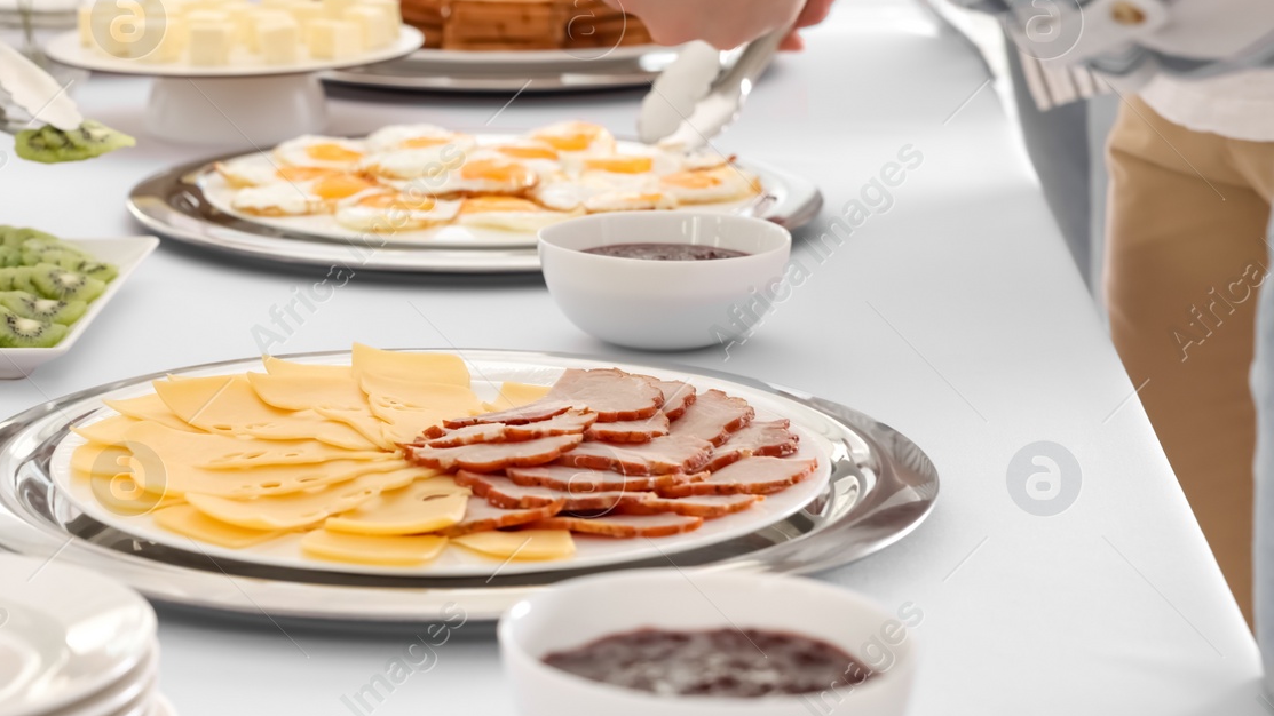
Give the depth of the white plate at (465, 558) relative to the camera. About 108.9 centimetres.
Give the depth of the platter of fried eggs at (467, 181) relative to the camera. About 163.5 centimetres.
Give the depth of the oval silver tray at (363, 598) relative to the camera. About 105.2 centimetres.
